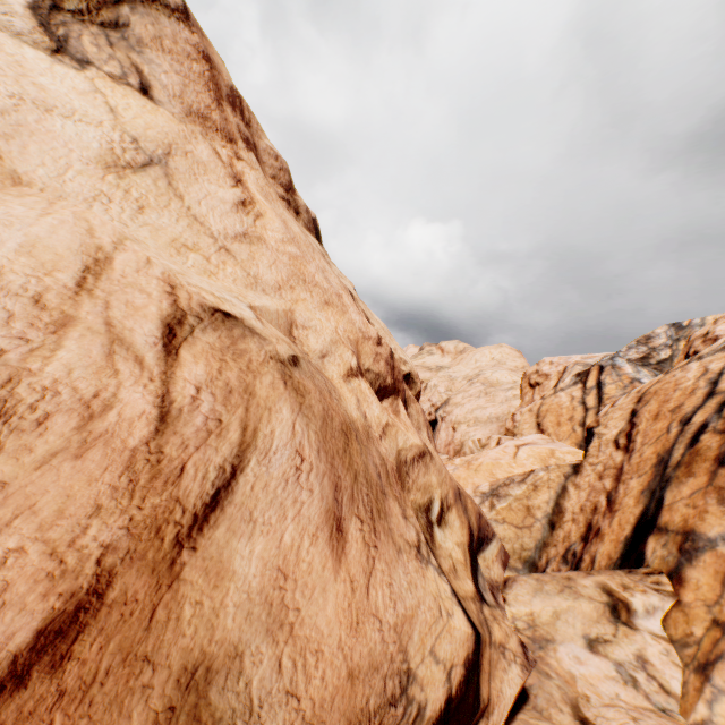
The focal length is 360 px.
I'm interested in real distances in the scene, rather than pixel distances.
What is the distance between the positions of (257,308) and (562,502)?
17169mm

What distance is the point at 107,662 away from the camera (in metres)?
2.02

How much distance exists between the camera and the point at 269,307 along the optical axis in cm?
462

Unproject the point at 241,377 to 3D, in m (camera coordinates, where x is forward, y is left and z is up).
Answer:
(3.24, 1.08, -0.14)

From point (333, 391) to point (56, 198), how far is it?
334cm

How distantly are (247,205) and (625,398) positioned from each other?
1863 centimetres

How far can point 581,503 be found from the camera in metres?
14.8

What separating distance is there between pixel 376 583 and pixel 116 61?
25.0 feet

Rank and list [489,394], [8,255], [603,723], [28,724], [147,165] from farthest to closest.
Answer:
1. [489,394]
2. [603,723]
3. [147,165]
4. [8,255]
5. [28,724]

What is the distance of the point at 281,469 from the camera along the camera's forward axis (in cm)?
311

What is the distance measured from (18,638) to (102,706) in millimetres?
588

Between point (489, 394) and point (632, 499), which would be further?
point (489, 394)

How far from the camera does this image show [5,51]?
400cm

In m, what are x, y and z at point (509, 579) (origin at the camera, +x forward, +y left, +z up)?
(9.89, -4.00, -5.92)

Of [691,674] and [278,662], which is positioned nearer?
[278,662]

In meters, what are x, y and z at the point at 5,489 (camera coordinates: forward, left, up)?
(1.98, 1.95, -0.70)

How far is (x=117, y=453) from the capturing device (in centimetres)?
242

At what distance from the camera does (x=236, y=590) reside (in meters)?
2.65

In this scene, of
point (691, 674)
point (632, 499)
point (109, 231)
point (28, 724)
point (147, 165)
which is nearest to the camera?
point (28, 724)

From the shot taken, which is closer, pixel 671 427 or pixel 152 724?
pixel 152 724

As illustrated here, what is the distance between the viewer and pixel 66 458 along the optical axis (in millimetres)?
2219

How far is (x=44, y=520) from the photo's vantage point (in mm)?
2043

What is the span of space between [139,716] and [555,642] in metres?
8.82
